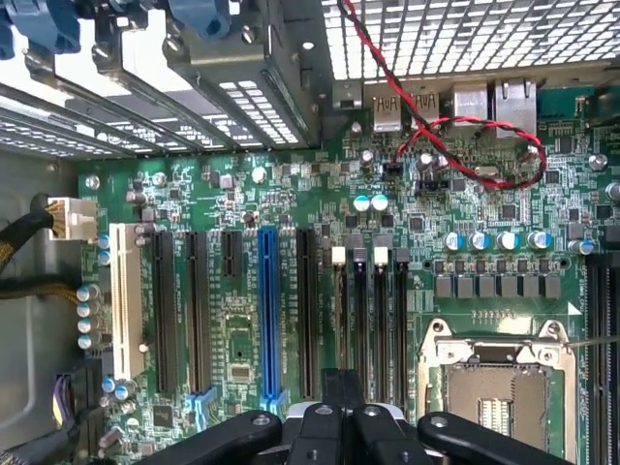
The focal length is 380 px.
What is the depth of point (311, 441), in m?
0.089
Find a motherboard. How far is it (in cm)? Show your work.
Location: (250, 271)
Edge pixels: (82, 276), (608, 276)
Size in pixels = 608 - 82 = 526 px
True size ≈ 28.4 cm
Depth = focal length × true size / size in pixels = 380 × 28.4 / 526 = 20.5 cm
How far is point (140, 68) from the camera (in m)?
0.107
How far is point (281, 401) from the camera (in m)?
0.207
